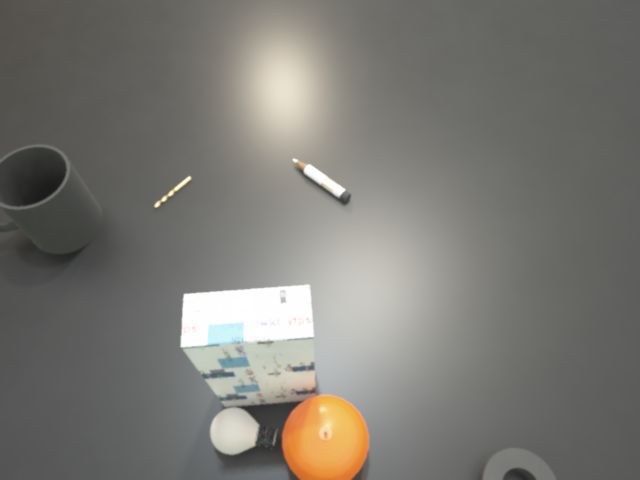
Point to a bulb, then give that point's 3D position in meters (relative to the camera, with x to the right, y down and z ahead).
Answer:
(239, 432), at (-0.068, 0.164, 0.444)

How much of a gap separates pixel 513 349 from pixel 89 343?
1.381ft

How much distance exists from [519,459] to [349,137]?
39.9 cm

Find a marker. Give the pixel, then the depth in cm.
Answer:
(324, 181), 60.5 cm

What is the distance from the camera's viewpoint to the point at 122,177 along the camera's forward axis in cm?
62.3

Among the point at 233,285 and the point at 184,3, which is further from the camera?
the point at 184,3

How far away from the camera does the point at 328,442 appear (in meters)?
0.412

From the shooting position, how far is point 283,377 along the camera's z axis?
41.7cm

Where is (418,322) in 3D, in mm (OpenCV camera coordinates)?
(100, 84, 531)

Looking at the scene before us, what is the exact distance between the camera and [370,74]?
707mm

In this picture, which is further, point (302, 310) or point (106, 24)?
point (106, 24)

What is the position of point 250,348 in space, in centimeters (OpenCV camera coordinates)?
(-4.6, 7.2, 34.9)

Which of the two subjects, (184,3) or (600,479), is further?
(184,3)

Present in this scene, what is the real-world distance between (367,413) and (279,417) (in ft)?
0.269

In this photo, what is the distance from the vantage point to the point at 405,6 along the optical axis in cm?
77.7

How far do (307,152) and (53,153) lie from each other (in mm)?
279

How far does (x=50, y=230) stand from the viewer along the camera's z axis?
0.531 meters

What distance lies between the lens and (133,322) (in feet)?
1.746

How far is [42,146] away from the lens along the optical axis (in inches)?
20.94
